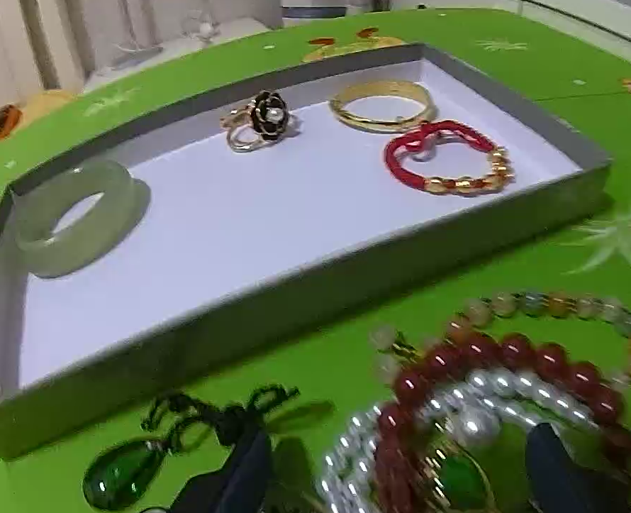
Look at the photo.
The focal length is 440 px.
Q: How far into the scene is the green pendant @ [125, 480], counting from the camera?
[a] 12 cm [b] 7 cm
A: a
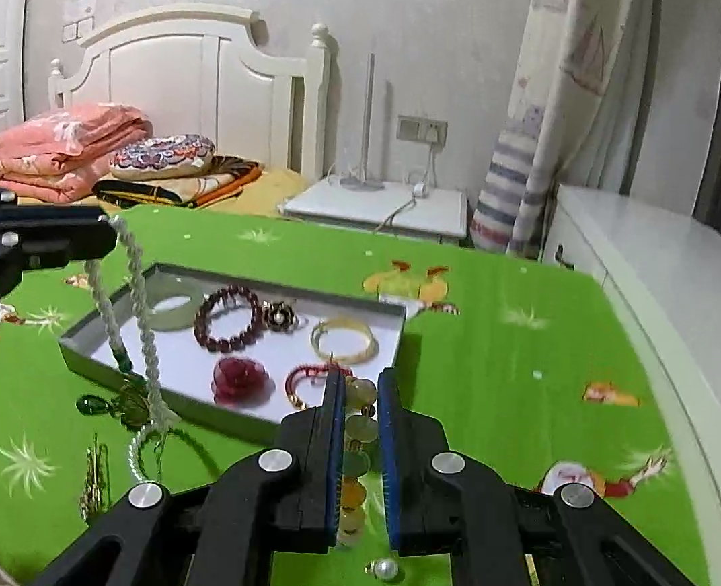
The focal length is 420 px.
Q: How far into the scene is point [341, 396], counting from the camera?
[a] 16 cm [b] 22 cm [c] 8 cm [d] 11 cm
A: d
